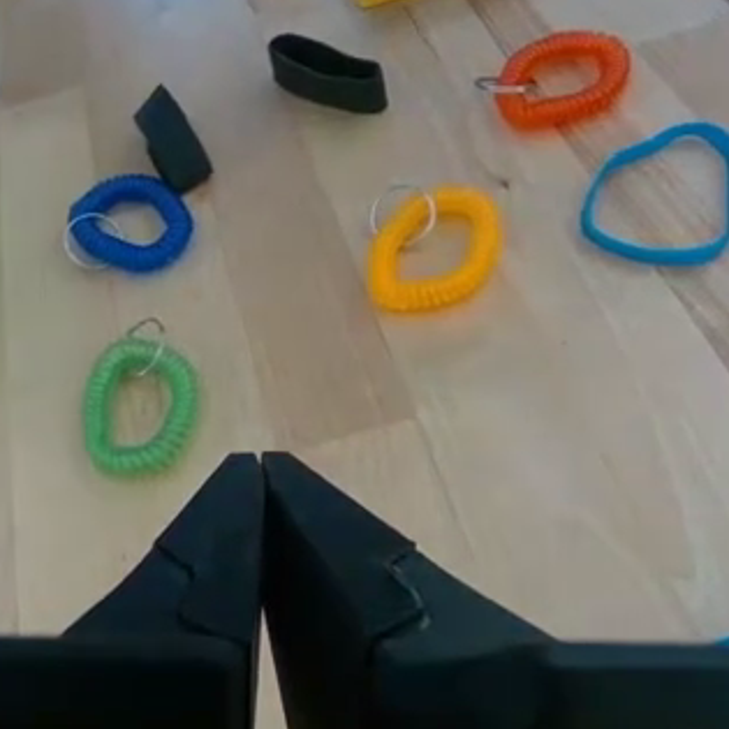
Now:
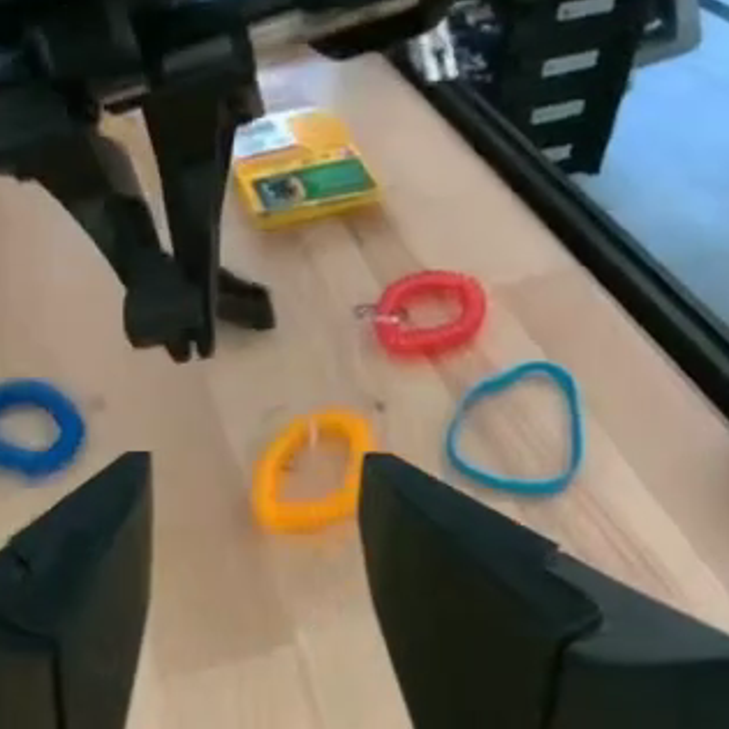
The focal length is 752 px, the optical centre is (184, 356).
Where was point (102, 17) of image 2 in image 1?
moved
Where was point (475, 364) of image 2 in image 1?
[614, 132]
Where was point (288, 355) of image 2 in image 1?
[401, 135]
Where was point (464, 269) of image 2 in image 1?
[603, 28]
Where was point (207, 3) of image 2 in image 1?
moved
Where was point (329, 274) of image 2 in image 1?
[446, 46]
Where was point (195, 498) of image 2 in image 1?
[309, 282]
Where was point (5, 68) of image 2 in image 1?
moved
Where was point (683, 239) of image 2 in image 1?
out of view
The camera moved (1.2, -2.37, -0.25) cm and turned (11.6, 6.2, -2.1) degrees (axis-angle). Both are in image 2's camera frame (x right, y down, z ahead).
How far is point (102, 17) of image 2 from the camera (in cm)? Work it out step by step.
In image 1: it moved, so can't triangulate
Depth by eye ~ 18.6 cm
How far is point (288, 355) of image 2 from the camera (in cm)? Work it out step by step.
In image 1: (401, 135)
Lens distortion: small
With the camera's turn undone = (401, 135) rotated by (-11.6, -6.2, 2.1) degrees = (314, 303)
Parallax in y = 303 - 355 = -52 px
Pixels from centre = 303 - 356 = -53 px
Depth = (focal length * move down - pixels from centre * move ahead) / parallax = (752 * (-2.37) - (-53) * (-0.25)) / (-52) = (-1782.24 - 13.25) / (-52) = -1795.49 / (-52) = 34.5 cm
